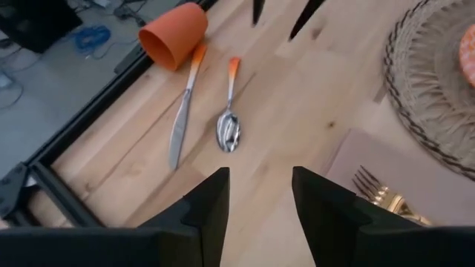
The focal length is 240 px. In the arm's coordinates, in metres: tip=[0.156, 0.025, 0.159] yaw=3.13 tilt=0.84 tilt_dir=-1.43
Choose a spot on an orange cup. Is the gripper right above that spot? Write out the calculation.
Orange cup: at (172, 35)
Spot straight below the gripper: (277, 225)
Gap right in the picture ≈ -0.136 m
Gap up in the picture ≈ 0.272 m
Picture right, in the arm's axes = (cos(yaw), sin(yaw)) = (cos(3.13), sin(3.13)) = (-1.000, 0.012)
Picture up, in the arm's axes = (-sin(yaw), cos(yaw)) = (-0.012, -1.000)
Move = gap right · picture right + gap up · picture up = -0.136 · (-1.000, 0.012) + 0.272 · (-0.012, -1.000) = (0.133, -0.274) m
New position = tip + move = (0.156, 0.025) + (0.133, -0.274) = (0.289, -0.249) m
Distance to move = √(0.133² + (-0.274)²) = 0.305 m
Lined up (within 0.02 m)? 0.305 ≥ 0.02, so no
